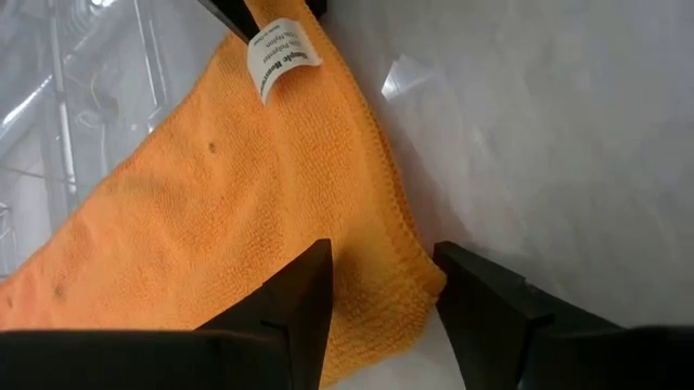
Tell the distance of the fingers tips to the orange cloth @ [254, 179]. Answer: 6cm
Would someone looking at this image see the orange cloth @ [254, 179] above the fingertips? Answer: Yes
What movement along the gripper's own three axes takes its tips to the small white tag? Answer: Left by 3cm, up by 6cm, forward by 3cm
